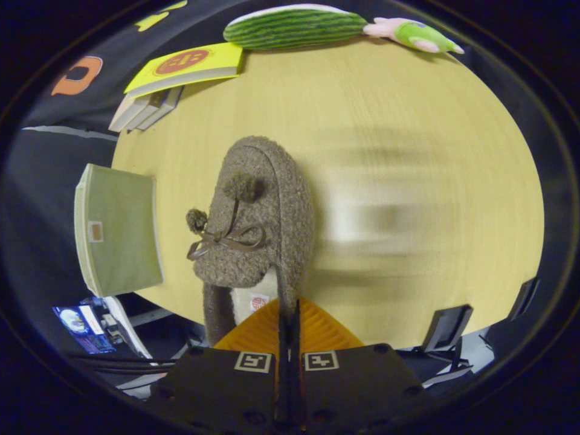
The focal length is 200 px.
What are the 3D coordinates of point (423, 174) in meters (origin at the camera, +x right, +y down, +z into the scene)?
(0.154, -0.058, 0.186)

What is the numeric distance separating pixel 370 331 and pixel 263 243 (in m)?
0.198

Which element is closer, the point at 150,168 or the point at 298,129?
the point at 298,129

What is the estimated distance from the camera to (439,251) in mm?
173

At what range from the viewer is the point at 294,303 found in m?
0.120

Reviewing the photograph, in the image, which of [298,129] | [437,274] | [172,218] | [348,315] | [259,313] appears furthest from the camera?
[172,218]

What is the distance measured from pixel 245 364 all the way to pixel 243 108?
1.216 feet

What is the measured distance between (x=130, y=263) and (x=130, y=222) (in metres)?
0.091

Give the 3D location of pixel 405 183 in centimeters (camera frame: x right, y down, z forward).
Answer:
(13.1, -4.6, 19.5)

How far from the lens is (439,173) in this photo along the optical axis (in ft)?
0.586

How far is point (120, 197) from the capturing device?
0.278 metres

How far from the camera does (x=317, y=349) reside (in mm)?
74

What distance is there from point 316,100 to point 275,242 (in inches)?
9.78

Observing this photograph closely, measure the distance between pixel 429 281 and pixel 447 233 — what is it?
66 mm

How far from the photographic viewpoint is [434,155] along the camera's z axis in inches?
7.13

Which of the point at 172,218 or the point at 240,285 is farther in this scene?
the point at 172,218

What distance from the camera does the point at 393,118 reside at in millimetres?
201

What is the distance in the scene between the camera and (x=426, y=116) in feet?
0.603

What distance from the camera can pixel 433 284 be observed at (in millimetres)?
173

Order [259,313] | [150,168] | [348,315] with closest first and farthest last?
[259,313], [348,315], [150,168]

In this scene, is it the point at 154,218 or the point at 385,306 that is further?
the point at 154,218

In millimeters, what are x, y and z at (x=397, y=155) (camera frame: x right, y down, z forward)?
(127, -85, 199)

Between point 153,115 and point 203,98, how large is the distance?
16.4cm
